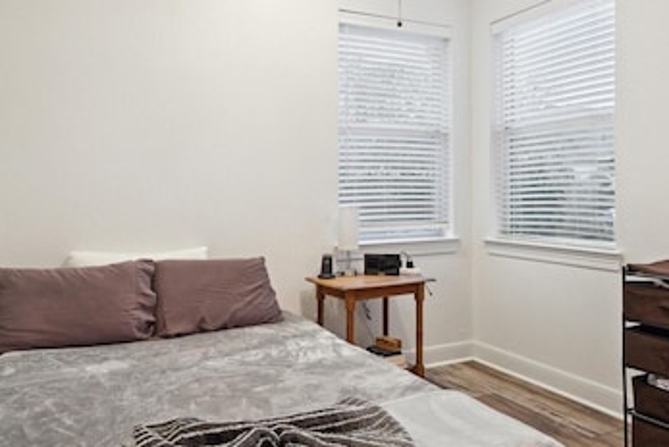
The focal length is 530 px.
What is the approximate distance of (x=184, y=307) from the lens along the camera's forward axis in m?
2.36

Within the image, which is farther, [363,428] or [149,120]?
[149,120]

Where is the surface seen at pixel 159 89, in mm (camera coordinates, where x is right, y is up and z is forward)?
(-945, 718, 2777)

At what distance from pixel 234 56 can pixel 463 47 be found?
5.59 feet

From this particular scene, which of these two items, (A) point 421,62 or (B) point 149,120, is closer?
(B) point 149,120

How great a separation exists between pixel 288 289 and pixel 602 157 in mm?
1913

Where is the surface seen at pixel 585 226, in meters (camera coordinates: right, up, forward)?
(1.42, -0.01, 3.14)

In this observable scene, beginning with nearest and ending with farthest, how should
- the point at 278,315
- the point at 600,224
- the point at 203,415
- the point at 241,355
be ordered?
the point at 203,415 → the point at 241,355 → the point at 278,315 → the point at 600,224

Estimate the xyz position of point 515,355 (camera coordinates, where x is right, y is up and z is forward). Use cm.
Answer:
(115, -85, 354)

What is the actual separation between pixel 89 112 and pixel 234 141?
30.3 inches

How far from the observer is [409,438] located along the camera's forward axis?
46.4 inches

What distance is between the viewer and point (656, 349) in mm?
2310

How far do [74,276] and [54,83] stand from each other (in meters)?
0.99

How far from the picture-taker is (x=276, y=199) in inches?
123

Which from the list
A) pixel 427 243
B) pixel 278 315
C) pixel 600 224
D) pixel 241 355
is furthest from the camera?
pixel 427 243

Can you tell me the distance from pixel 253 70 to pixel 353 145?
814 millimetres

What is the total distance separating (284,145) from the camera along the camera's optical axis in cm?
314

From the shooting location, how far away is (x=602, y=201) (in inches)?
119

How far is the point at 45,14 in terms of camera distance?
2500 mm

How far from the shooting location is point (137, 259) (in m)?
2.58

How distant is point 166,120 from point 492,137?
84.2 inches

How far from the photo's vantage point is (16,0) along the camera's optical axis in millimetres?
2440

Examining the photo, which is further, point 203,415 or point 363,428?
point 203,415
